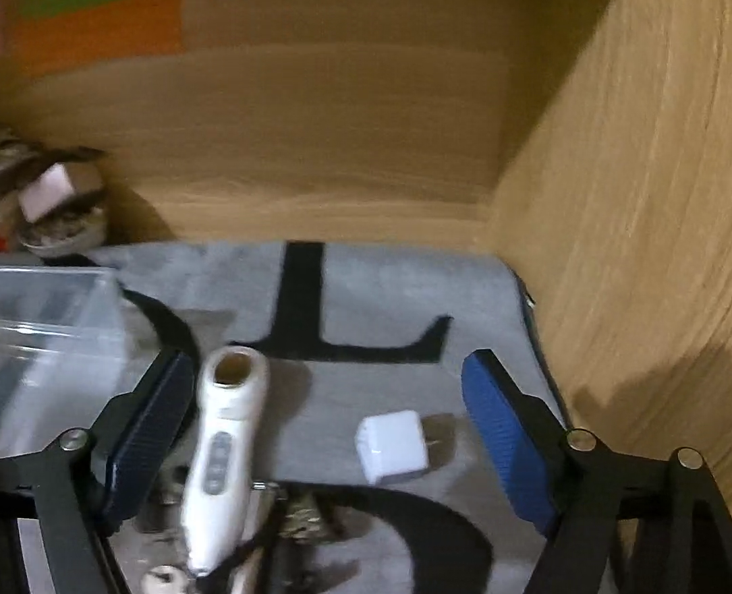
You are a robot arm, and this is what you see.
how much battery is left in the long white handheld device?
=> Can't tell its battery level from the photo.
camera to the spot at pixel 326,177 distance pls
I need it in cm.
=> about 41.5 centimetres
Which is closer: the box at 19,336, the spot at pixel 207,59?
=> the box at 19,336
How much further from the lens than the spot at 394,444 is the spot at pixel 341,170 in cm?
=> about 19.3 centimetres
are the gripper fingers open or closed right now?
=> open, apart
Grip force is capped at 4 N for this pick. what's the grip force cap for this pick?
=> 4 N
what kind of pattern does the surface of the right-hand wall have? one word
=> woodgrain
